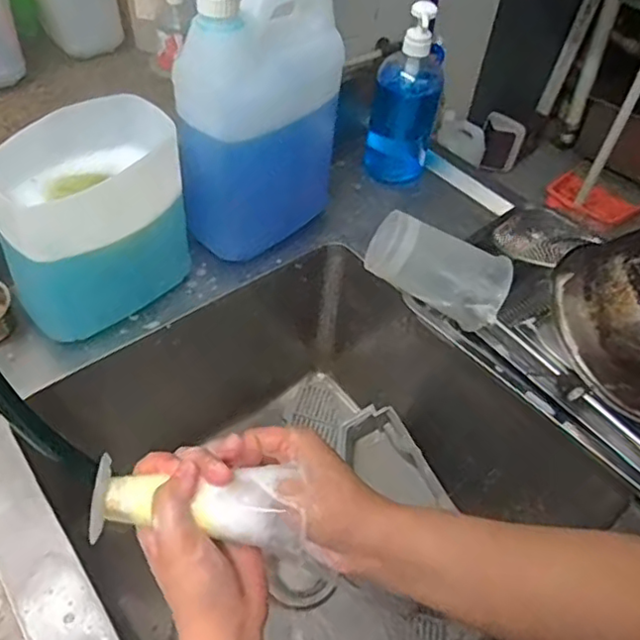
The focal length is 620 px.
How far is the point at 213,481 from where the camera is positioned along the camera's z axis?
371 mm

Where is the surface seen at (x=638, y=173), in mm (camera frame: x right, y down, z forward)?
(1242, -575, 2445)

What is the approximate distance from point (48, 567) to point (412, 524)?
336mm

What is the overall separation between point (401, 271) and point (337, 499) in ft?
1.078

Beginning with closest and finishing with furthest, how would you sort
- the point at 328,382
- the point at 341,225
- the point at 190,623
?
the point at 190,623 → the point at 341,225 → the point at 328,382

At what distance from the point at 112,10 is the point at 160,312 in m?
0.608

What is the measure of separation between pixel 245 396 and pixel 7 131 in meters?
0.568

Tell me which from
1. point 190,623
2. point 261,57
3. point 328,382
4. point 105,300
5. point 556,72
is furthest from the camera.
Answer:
point 556,72

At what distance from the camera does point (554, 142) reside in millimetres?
2533

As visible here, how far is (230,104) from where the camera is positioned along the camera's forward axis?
1.988ft

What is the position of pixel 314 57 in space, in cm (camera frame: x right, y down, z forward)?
(-0.6, -27.9, 64.2)

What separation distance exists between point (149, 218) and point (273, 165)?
192 millimetres

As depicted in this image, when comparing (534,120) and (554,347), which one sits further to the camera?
(534,120)

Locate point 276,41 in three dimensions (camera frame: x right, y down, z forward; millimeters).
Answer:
(-43, -279, 602)

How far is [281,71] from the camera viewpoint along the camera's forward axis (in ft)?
1.995

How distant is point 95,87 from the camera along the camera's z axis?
3.174ft

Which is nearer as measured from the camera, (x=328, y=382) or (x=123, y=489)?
(x=123, y=489)

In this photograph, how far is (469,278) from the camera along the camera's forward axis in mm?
660

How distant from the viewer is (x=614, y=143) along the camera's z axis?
2383 millimetres

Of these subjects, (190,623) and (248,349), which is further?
(248,349)

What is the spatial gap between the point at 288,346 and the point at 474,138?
1.358 m

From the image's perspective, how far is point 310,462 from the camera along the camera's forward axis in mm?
395

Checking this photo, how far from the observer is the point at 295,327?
1.073m
